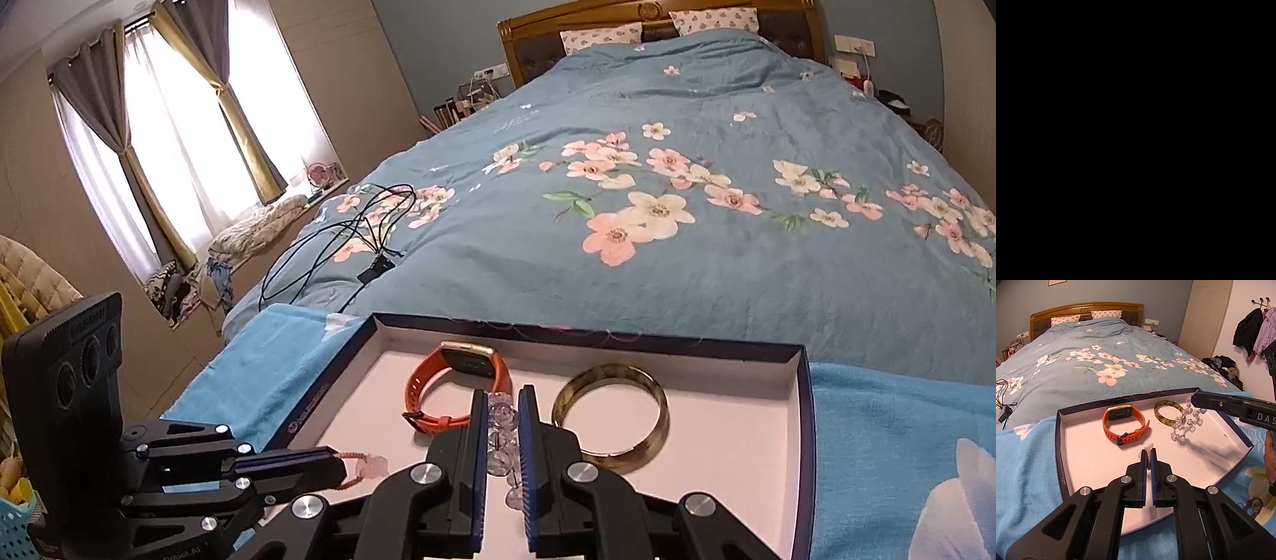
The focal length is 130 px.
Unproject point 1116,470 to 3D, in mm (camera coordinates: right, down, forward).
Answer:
(-26, 64, 162)

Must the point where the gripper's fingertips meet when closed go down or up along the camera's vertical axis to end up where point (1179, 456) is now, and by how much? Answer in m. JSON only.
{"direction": "down", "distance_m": 0.021}

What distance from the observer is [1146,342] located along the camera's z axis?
39.56 inches

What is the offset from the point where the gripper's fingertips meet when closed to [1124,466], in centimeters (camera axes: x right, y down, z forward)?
(-2.8, 2.7, 3.7)

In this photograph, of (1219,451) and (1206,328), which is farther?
(1206,328)

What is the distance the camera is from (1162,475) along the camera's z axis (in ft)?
0.276

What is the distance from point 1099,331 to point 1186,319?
1.724 meters

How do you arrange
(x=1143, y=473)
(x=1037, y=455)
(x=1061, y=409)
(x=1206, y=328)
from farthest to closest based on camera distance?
(x=1206, y=328)
(x=1061, y=409)
(x=1037, y=455)
(x=1143, y=473)

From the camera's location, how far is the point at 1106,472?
15.7 cm

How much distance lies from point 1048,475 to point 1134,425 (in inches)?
6.11

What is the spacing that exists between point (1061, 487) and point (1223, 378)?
2.947 ft

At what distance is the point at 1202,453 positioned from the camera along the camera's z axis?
0.627 ft

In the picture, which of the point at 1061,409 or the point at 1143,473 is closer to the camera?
the point at 1143,473

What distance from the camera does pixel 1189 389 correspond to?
0.276m

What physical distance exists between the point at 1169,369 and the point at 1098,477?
60.0cm

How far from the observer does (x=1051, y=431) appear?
0.609 ft

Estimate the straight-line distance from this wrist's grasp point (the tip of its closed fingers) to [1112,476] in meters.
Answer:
0.061

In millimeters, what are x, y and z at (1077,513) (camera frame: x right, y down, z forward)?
(-31, 47, 51)

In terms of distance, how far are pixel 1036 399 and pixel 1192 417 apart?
1.351 feet

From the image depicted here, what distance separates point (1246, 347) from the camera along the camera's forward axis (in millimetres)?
905

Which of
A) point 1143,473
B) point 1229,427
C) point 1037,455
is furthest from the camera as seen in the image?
point 1229,427

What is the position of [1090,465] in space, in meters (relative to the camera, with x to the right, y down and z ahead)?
(-0.061, 0.060, 0.161)

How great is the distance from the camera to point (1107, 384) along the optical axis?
400 mm

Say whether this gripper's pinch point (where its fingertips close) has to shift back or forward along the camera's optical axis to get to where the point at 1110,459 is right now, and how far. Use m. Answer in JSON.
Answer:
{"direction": "forward", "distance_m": 0.041}

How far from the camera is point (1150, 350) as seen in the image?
0.861 meters

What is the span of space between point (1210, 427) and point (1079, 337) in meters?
1.130

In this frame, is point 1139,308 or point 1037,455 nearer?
point 1037,455
